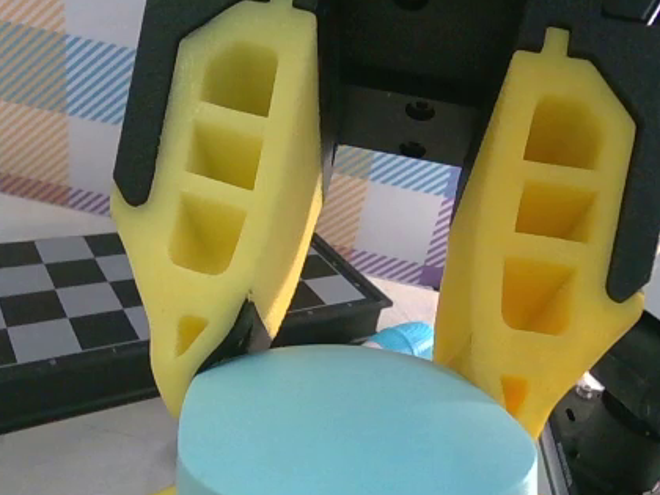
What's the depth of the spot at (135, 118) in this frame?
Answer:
I'd estimate 9.2 centimeters.
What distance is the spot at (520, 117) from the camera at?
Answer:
The camera is 8.9 centimeters from the spot at (520, 117).
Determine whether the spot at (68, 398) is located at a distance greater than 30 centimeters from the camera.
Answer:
yep
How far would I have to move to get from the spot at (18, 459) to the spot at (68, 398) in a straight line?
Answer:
It comes to 4.9 centimeters.
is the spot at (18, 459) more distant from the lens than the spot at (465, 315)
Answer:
yep
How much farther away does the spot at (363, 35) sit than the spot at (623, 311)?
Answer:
Roughly 4.0 centimeters.
